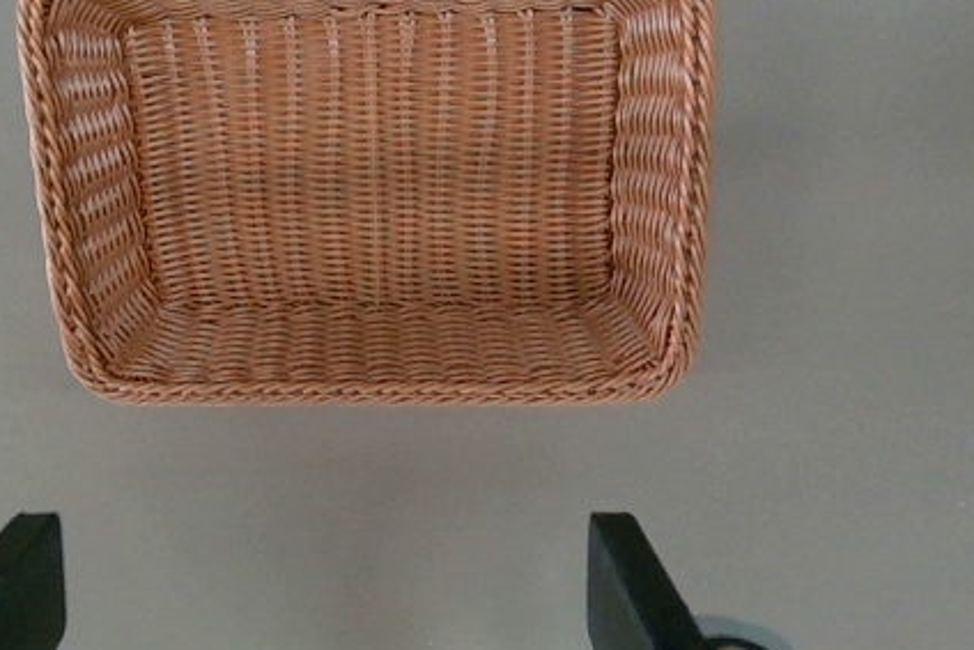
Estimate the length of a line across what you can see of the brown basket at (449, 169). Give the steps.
True size ≈ 34.5 cm
Endpoints: (33, 169), (708, 169)
Size in pixels = 708 - 33 = 675 px
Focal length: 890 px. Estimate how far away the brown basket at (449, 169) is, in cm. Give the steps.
Distance from the camera = focal length × true size / size in pixels = 890 × 34.5 / 675 = 45.5 cm
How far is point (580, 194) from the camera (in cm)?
51.0
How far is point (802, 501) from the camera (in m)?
0.560
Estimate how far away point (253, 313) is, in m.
0.532
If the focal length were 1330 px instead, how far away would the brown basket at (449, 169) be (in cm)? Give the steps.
Distance from the camera = focal length × true size / size in pixels = 1330 × 34.5 / 675 = 68.0 cm
